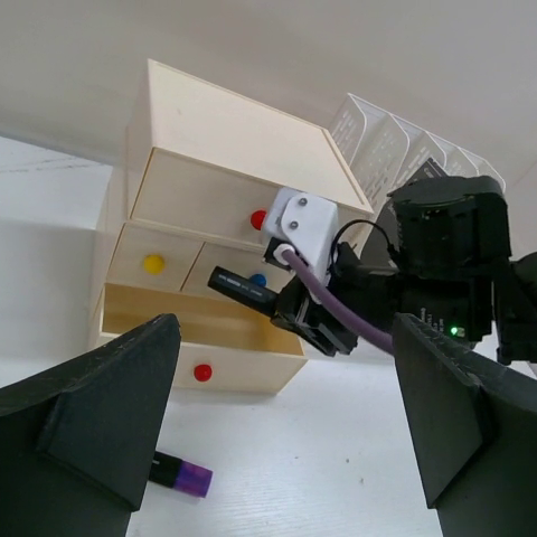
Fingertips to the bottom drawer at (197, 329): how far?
16.1 inches
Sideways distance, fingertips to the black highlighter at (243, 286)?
left by 1.6 inches
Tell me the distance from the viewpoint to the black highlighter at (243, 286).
14.7 inches
